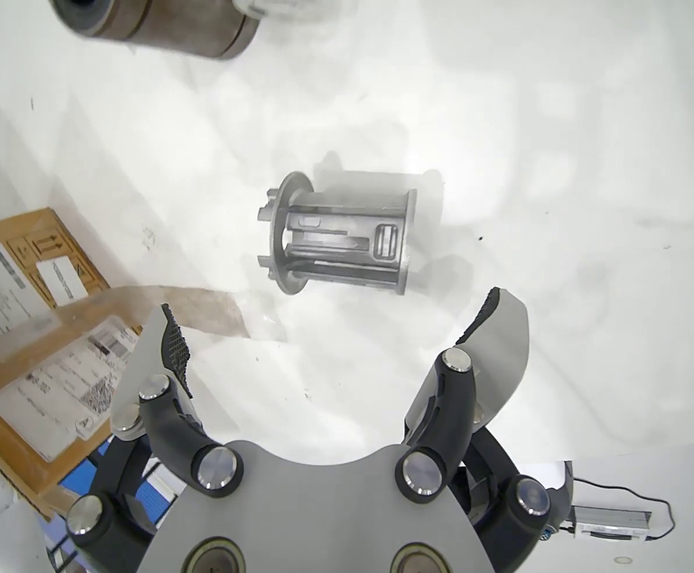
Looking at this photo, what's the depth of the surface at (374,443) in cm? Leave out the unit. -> 23.6
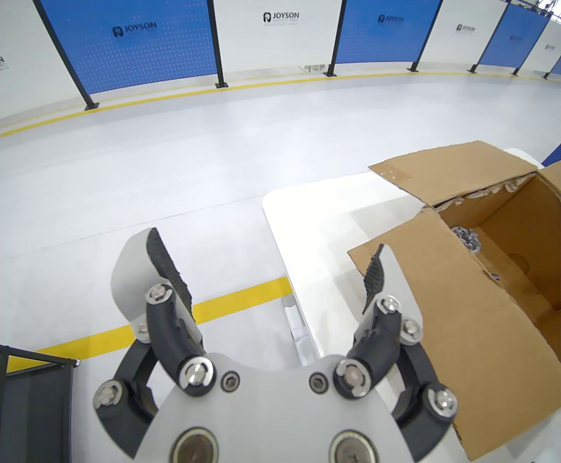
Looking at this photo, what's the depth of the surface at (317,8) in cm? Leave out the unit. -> 207.4
